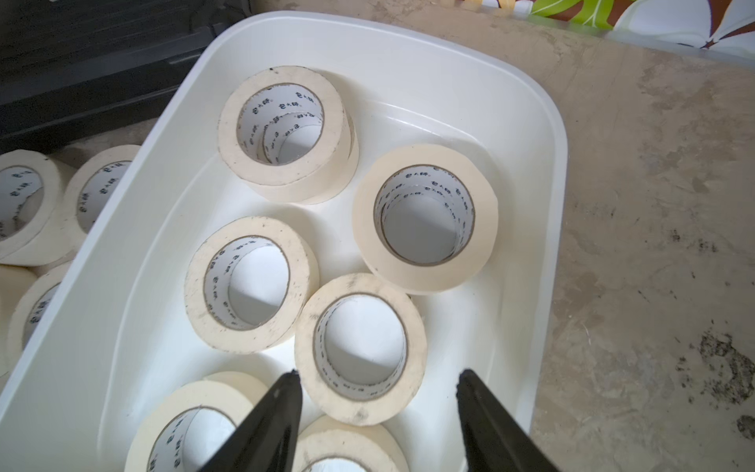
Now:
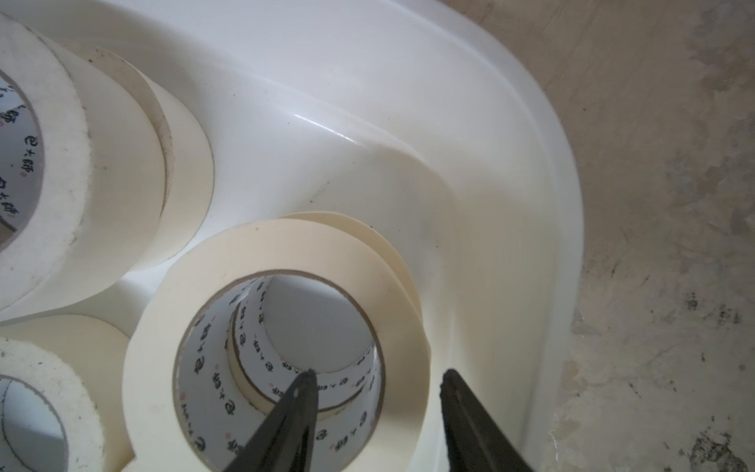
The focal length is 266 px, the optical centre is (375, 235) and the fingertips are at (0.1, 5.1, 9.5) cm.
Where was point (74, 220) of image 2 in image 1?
[335, 143]
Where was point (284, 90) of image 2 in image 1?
[399, 110]
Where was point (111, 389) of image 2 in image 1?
[311, 250]
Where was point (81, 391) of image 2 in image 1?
[299, 246]
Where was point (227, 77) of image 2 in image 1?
[370, 106]
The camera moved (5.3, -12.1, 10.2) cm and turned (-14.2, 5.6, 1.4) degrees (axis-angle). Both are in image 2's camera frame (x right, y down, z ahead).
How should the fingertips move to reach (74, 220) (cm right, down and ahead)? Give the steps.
Match in image 1: (335, 143)
Lens distortion: small
Corrected for the turn = (335, 143) rotated by (14.2, -5.6, -1.4) degrees = (297, 59)
Shift in x = 297 − 74 = 223 px
Pixels from centre = 297 − 375 = -78 px
Depth = (focal length × move right − pixels from centre × move ahead) ÷ shift = (266 × 5.3 − (-78) × 10.2) ÷ 223 = (1409.8 − (-795.6)) ÷ 223 = 2205.4 ÷ 223 = 9.9 cm
Right of the camera = (x − centre x) × depth ÷ focal length = (74 − 375) × 9.9 ÷ 266 = -11.2 cm
Down from the camera = (y − centre y) × depth ÷ focal length = (220 − 235) × 9.9 ÷ 266 = -0.6 cm
Offset = (right, down, depth) − fingertips = (-11.2, -0.6, 9.9) − (0.1, 5.1, 9.5) = (-11.3, -5.7, 0.4) cm
Between the fingers? no
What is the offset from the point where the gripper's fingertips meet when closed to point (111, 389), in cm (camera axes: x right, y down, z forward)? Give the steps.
Match in image 1: (311, 250)
Lens distortion: small
Corrected for the turn = (311, 250) rotated by (14.2, -5.6, -1.4) degrees = (281, 185)
Shift in y = 185 − 389 = -204 px
Pixels from centre = 185 − 235 = -50 px
Depth = (focal length × move down − pixels from centre × move ahead) ÷ shift = (266 × (-12.1) − (-50) × 10.2) ÷ (-204) = (-3218.6 − (-510)) ÷ (-204) = -2708.6 ÷ (-204) = 13.3 cm
Right of the camera ≈ -13.3 cm
Down from the camera ≈ 7.2 cm
Offset = (right, down, depth) − fingertips = (-13.3, 7.2, 13.3) − (0.1, 5.1, 9.5) = (-13.4, 2.1, 3.8) cm
Between the fingers? no
